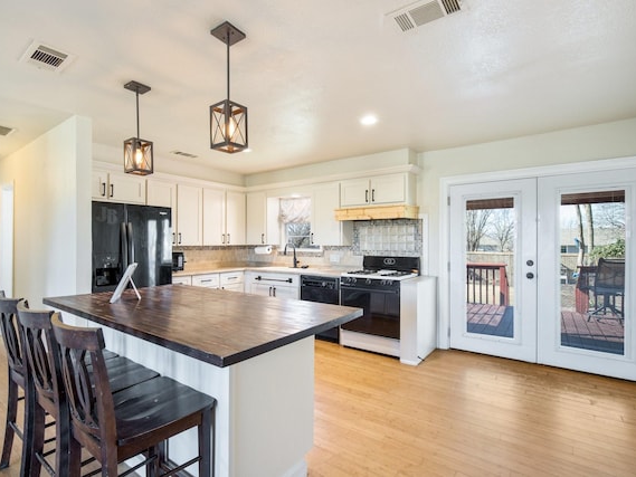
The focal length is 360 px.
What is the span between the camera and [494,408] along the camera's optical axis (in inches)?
112

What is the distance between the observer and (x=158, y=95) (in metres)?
2.76

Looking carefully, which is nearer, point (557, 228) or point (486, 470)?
point (486, 470)

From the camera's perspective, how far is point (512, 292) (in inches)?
157

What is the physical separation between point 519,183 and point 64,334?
13.6ft

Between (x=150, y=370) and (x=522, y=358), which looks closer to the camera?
(x=150, y=370)

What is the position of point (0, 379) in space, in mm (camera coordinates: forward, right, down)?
(3294, -2967, 1315)

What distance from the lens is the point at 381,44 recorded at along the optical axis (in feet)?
6.85

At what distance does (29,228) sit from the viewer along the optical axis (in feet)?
13.2

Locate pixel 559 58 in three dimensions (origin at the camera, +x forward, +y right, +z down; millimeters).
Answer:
(2247, 1496, -1116)

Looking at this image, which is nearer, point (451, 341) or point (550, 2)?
point (550, 2)

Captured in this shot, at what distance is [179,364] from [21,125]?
3.22 meters

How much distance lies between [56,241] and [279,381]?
298cm

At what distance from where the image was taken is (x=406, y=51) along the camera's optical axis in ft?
7.14

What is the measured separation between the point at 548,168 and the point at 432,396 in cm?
257

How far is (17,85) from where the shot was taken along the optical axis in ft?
8.42

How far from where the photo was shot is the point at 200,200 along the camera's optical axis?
5.19 metres

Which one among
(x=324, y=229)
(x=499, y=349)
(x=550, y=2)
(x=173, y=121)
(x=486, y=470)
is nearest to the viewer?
(x=550, y=2)

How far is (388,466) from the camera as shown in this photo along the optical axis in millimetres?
2133

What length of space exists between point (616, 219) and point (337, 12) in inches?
132

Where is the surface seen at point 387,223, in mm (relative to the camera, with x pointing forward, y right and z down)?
(4743, 912, -192)

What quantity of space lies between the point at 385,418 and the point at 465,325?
2.03 meters

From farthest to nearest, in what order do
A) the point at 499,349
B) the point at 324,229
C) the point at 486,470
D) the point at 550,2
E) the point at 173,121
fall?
the point at 324,229, the point at 499,349, the point at 173,121, the point at 486,470, the point at 550,2
